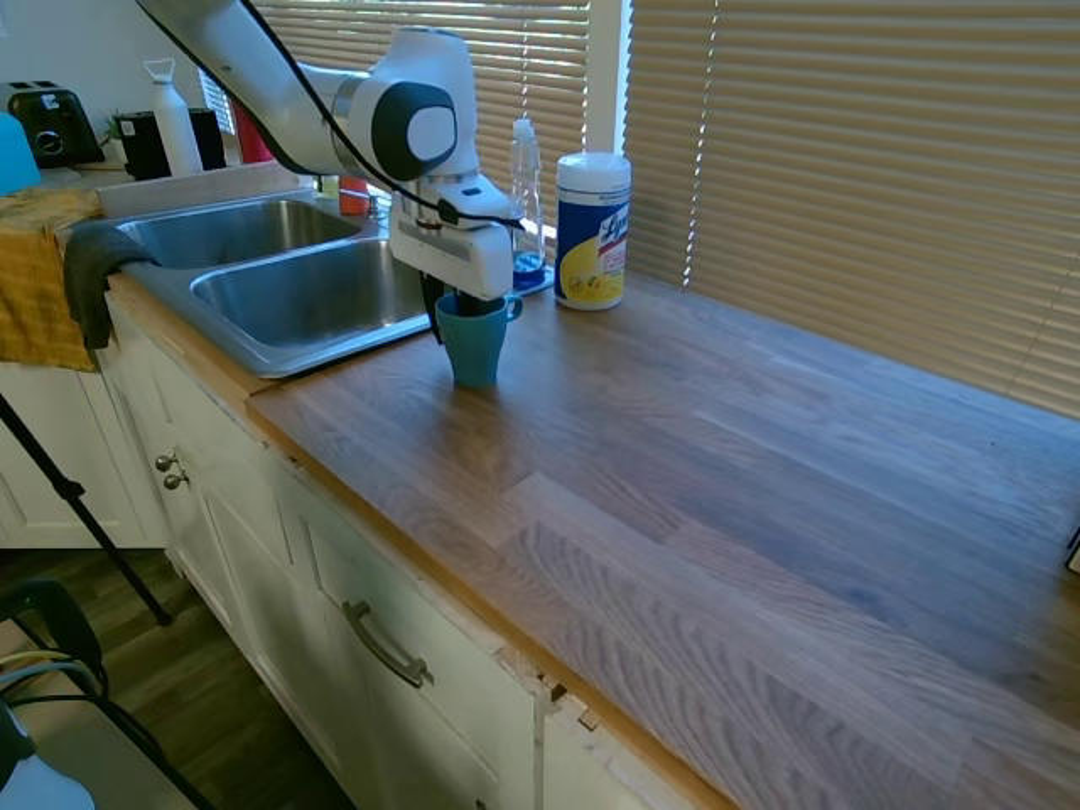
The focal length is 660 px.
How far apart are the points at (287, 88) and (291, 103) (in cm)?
1.4
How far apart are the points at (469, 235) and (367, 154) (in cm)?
13.1
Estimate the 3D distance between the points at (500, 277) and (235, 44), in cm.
30.6
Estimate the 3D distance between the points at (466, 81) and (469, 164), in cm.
7.7
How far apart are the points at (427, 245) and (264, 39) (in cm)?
25.4
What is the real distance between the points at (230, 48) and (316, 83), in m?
0.078
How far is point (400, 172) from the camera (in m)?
0.600
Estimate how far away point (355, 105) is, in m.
0.572
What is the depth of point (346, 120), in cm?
57.7
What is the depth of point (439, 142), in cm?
61.4
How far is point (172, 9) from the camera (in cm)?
44.2
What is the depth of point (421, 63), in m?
0.604
